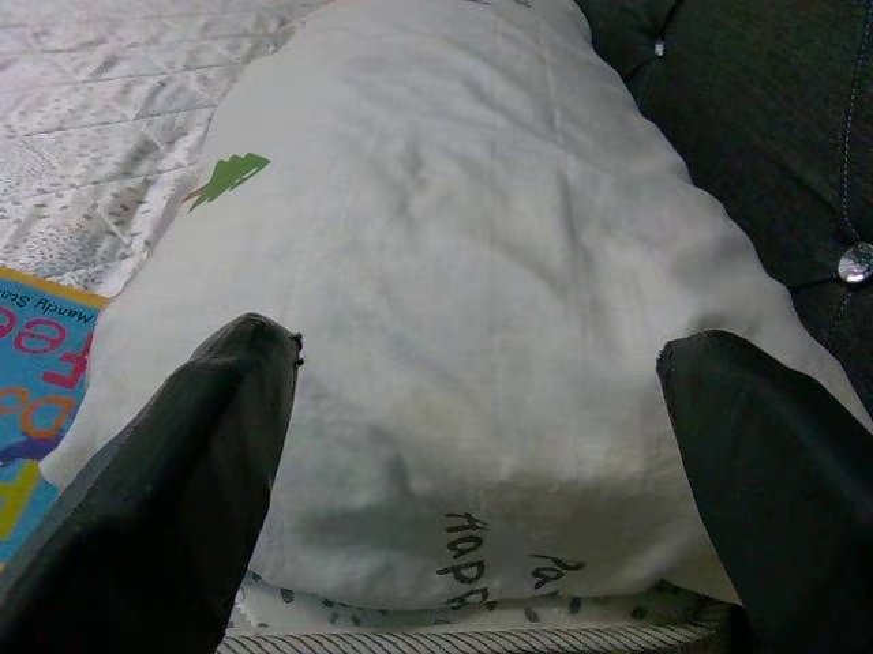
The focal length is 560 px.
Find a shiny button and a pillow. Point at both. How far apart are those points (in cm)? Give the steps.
Shiny button: at (853, 266), depth ≈ 25.5 cm
Pillow: at (486, 244), depth ≈ 22.3 cm
Difference in the image plane ≈ 17.1 cm
Depth difference = 25.5 − 22.3 = 3.2 cm
Straight-line distance = √(difference in the image plane² + depth difference²) = √(17.1² + 3.2²) = 17.4 cm
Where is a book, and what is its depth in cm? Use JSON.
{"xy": [47, 319], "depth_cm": 35.5}
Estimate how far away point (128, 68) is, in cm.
65.7
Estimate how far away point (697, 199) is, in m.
0.261
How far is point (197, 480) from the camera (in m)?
0.063
